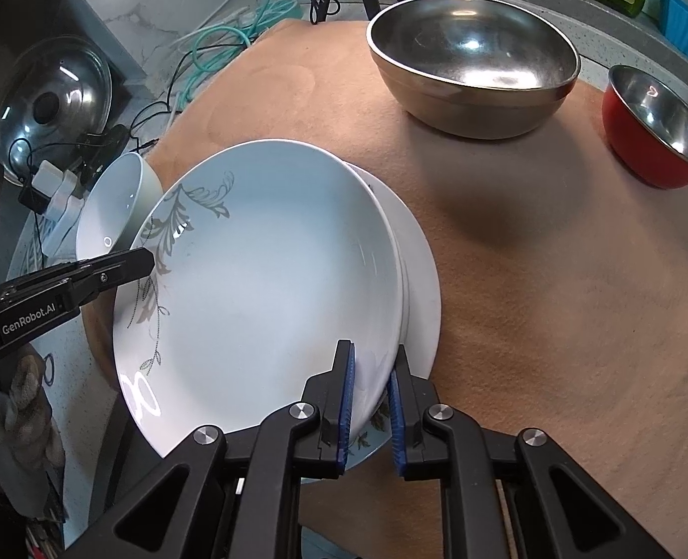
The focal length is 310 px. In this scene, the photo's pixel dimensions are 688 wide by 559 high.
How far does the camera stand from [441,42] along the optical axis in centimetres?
17.9

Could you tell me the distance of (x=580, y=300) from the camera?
0.144 m

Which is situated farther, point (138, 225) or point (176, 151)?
point (176, 151)

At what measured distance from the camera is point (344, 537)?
0.466 feet

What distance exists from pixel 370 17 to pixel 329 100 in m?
0.161

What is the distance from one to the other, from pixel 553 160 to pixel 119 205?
0.370 meters

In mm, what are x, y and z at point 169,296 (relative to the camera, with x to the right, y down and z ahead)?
(-113, 11, 177)

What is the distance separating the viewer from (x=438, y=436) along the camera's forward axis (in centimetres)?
7.3

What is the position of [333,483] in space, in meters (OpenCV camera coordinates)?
(-0.008, 0.120, 0.154)

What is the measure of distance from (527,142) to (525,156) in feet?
0.050

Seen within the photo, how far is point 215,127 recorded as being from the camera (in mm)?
267

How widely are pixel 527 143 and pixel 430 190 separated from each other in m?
0.087

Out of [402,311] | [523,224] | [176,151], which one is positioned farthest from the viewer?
[176,151]

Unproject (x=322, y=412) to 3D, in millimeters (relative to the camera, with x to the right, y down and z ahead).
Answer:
(-6, 38, 83)

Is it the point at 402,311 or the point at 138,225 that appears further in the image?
the point at 138,225

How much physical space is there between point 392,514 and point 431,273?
0.464 ft

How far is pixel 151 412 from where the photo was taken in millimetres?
139

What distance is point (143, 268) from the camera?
0.165 m

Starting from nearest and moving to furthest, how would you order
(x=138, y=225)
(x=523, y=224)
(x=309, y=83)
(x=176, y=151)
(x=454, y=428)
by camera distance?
(x=454, y=428)
(x=523, y=224)
(x=138, y=225)
(x=309, y=83)
(x=176, y=151)

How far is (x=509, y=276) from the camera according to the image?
6.30 inches

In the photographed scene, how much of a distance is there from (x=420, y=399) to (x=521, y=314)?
103 mm

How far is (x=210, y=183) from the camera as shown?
17.3 centimetres

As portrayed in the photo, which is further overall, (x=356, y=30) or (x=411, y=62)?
(x=356, y=30)
